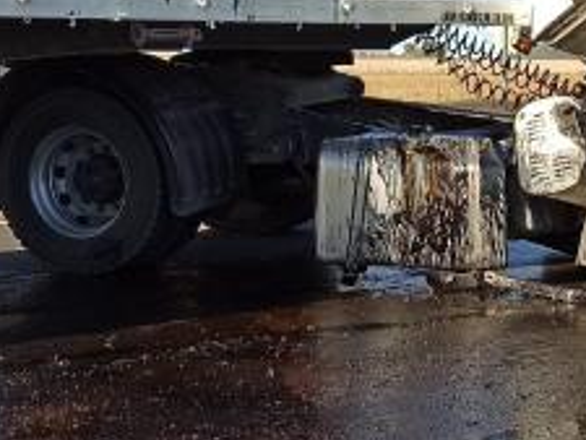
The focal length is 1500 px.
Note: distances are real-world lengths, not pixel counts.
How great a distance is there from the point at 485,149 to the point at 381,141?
0.60 meters

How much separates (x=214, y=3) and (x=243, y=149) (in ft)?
3.48

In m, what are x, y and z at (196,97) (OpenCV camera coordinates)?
(-0.57, -0.74, 9.19)

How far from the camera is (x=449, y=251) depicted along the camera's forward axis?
816 cm

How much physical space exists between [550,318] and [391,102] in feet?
7.42

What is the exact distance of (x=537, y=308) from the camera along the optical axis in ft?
26.2

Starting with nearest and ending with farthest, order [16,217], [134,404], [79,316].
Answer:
[134,404], [79,316], [16,217]

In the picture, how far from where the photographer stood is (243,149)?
9332mm

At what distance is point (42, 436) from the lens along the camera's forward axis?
5525mm

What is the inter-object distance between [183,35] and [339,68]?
1837 mm

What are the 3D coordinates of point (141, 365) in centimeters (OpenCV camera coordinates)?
(-66, 65, 674)

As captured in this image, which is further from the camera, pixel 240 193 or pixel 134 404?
pixel 240 193

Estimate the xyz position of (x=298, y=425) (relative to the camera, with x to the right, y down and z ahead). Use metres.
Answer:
(0.02, 0.77, 5.59)

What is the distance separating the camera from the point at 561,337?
7196mm

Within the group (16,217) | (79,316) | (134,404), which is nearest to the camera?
(134,404)

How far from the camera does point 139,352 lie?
7035 mm

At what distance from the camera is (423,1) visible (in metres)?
9.53

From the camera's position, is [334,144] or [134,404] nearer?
[134,404]

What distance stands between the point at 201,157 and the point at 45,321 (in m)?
1.58

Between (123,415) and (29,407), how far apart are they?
16.3 inches

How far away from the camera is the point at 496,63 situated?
9512 millimetres

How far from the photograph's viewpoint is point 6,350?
7.17m
